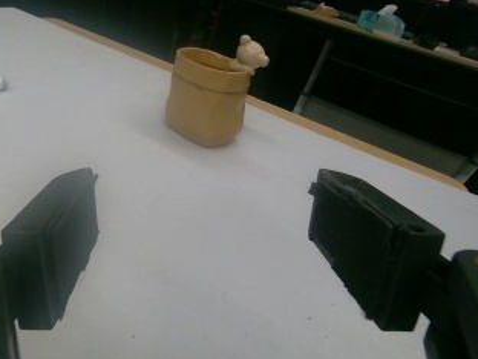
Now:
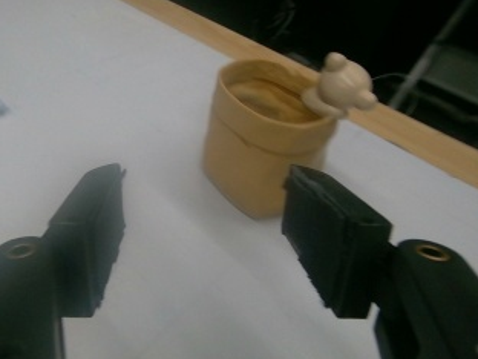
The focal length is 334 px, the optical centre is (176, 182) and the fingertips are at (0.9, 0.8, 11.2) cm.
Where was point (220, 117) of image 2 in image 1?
[181, 76]
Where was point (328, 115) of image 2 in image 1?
[245, 70]
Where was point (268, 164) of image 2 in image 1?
[214, 101]
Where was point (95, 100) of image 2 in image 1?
[78, 87]
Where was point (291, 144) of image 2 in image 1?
[227, 85]
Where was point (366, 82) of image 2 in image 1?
[262, 50]
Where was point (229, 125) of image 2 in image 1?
[187, 79]
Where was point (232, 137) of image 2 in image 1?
[190, 87]
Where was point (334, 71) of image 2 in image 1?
[244, 45]
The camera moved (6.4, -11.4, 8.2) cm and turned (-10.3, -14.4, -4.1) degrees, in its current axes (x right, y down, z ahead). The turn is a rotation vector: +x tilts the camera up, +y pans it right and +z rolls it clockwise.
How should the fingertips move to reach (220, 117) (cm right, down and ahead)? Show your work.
In image 1: (181, 76)
Lens distortion: small
Corrected for the turn = (181, 76) rotated by (10.3, 14.4, 4.1) degrees = (282, 3)
Shift in y = 3 − 117 = -114 px
Pixels from centre = 3 − 182 = -179 px
Depth = (focal length × move down − pixels from centre × move ahead) ÷ shift = (334 × (-11.4) − (-179) × 8.2) ÷ (-114) = (-3807.6 − (-1467.8)) ÷ (-114) = -2339.8 ÷ (-114) = 20.5 cm
Right of the camera = (x − centre x) × depth ÷ focal length = (220 − 176) × 20.5 ÷ 334 = 2.7 cm
Down from the camera = (y − centre y) × depth ÷ focal length = (117 − 182) × 20.5 ÷ 334 = -4.0 cm
From the fingertips = (right, down, depth) − fingertips = (2.7, -4.0, 20.5) − (0.9, 0.8, 11.2) = (1.8, -4.8, 9.3) cm
If I closed now, would that point be between the fingertips? no
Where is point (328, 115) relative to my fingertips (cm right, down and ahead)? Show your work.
In image 1: (245, 70)
Lens distortion: small
Corrected for the turn = (245, 70) rotated by (10.3, 14.4, 4.1) degrees = (362, -8)
Shift in y = -8 − 115 = -123 px
Pixels from centre = -8 − 182 = -190 px
Depth = (focal length × move down − pixels from centre × move ahead) ÷ shift = (334 × (-11.4) − (-190) × 8.2) ÷ (-123) = (-3807.6 − (-1558)) ÷ (-123) = -2249.6 ÷ (-123) = 18.3 cm
Right of the camera = (x − centre x) × depth ÷ focal length = (328 − 176) × 18.3 ÷ 334 = 8.3 cm
Down from the camera = (y − centre y) × depth ÷ focal length = (115 − 182) × 18.3 ÷ 334 = -3.7 cm
From the fingertips = (right, down, depth) − fingertips = (8.3, -3.7, 18.3) − (0.9, 0.8, 11.2) = (7.4, -4.5, 7.1) cm
If I closed now, would that point be between the fingertips? no
